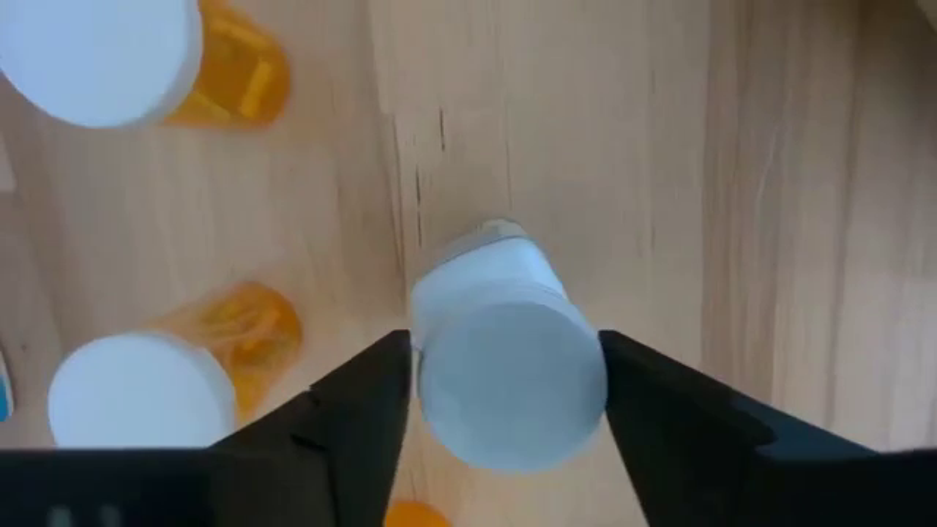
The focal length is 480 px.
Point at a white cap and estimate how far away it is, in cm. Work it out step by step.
Location: (511, 384)
Edge pixels: (419, 374), (606, 382)
Size in pixels = sqrt((606 - 419)**2 + (382 - 374)**2) = 187 px
Physical size ~ 3.7 cm
Depth = focal length * physical size / size in pixels = 480 * 3.7 / 187 = 9.5 cm
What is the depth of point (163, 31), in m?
0.099
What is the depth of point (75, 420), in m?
0.118
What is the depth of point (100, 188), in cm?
17.3
